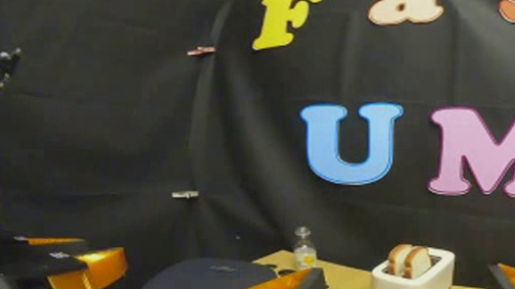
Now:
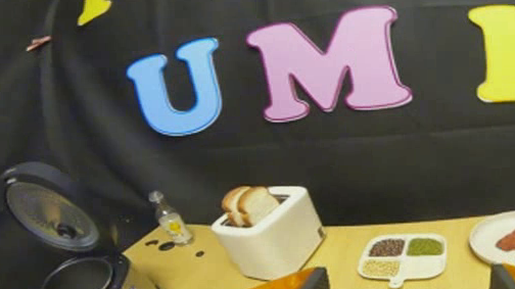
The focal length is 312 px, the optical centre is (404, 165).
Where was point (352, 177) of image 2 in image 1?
[486, 249]
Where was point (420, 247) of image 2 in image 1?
out of view
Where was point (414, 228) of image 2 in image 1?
out of view
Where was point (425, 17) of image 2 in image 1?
out of view
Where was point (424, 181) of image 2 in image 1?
out of view
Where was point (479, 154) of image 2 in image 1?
out of view
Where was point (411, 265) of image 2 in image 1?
out of view
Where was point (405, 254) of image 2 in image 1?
out of view
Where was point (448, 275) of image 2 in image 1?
out of view
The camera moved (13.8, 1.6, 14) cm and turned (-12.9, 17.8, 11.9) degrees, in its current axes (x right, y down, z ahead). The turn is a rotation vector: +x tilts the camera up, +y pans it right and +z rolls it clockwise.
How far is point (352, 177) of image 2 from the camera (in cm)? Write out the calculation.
Same point in image 1: (486, 249)
Lens distortion: too large to triangulate
Depth by eye ≈ 73.7 cm
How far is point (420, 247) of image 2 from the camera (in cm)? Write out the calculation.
Same point in image 1: out of view, so can't triangulate
Depth by eye ≈ 56.8 cm
